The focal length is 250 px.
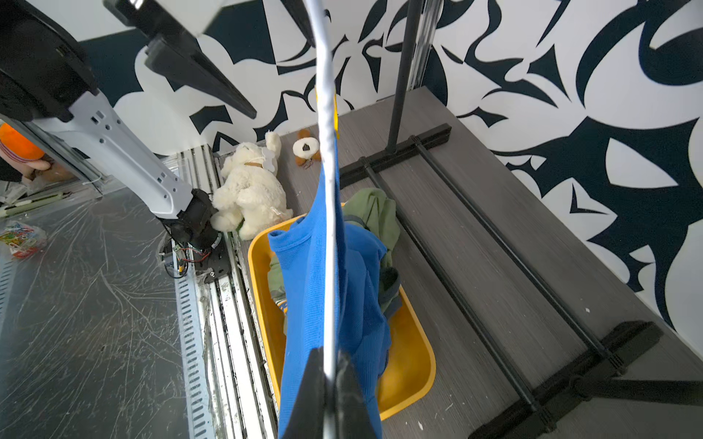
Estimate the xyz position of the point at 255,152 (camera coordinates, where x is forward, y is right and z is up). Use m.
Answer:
(0.580, -0.195, 0.152)

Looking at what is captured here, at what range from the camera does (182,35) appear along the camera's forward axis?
0.578 ft

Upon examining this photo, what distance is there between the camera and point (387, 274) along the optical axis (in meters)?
0.42

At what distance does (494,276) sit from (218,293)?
22.72 inches

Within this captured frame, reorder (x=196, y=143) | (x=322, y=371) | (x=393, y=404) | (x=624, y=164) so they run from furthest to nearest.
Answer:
(x=196, y=143) > (x=624, y=164) > (x=393, y=404) > (x=322, y=371)

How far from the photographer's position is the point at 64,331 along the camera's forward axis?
483mm

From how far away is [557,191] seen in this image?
566 mm

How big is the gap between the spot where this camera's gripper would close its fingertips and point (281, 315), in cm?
41.1

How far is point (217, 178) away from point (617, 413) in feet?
3.04

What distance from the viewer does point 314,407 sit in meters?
0.07

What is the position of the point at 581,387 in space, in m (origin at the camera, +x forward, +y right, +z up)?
(0.367, 0.365, -0.232)

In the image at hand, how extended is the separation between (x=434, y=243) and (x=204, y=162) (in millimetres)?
646

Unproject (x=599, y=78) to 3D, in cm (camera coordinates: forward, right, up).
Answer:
(44.4, 47.2, 24.1)

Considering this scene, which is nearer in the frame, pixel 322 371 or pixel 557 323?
pixel 322 371

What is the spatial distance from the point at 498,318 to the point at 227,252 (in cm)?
57.4

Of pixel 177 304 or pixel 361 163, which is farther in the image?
pixel 361 163

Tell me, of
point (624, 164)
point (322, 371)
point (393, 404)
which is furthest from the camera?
point (624, 164)

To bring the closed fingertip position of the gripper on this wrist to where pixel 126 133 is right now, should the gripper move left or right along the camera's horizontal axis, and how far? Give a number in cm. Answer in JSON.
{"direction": "left", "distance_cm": 30.2}

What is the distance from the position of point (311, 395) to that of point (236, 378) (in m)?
0.47

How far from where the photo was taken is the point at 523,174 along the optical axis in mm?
627

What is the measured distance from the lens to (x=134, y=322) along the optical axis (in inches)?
19.18

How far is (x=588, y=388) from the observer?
1.177ft

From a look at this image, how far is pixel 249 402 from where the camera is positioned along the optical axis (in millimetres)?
421

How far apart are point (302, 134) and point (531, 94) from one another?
559mm

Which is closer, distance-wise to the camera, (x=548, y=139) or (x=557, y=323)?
(x=557, y=323)

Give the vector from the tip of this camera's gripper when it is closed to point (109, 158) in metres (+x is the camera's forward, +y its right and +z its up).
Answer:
(0.244, -0.316, 0.132)

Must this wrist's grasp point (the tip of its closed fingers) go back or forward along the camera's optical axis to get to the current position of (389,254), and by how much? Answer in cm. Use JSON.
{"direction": "forward", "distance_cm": 36.2}
